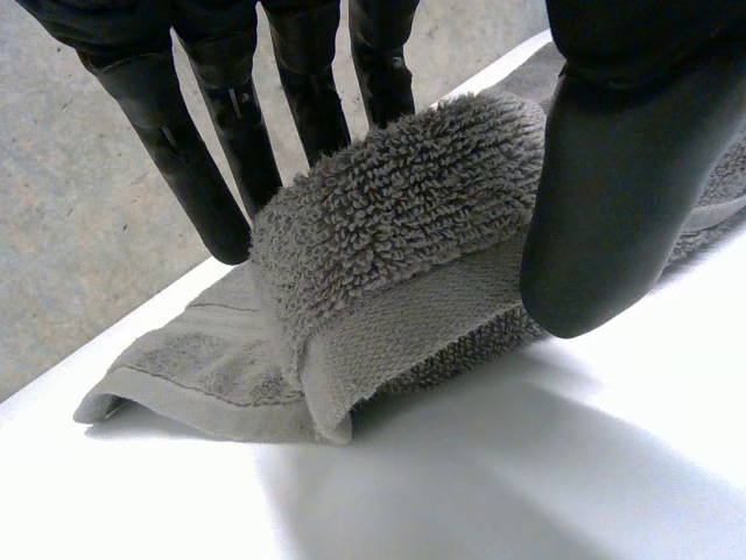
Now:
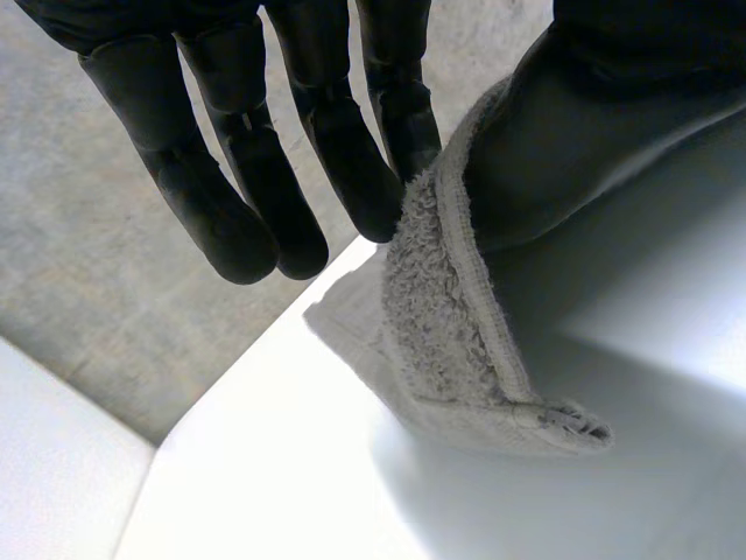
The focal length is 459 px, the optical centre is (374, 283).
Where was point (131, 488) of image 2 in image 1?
out of view
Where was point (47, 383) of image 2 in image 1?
out of view
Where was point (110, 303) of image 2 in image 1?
out of view
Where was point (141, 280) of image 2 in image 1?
[22, 351]
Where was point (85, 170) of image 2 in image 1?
out of view
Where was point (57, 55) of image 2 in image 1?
out of view
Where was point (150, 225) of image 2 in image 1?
[36, 298]
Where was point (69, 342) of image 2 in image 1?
out of view
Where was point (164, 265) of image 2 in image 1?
[48, 336]
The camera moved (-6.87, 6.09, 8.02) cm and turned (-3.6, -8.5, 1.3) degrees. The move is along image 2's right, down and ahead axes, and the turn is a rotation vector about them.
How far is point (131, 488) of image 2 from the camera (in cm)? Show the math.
Same point in image 1: out of view, so can't triangulate
Estimated depth: about 48.8 cm
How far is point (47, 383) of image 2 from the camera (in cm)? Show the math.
Same point in image 1: out of view, so can't triangulate
Estimated depth: about 52.7 cm
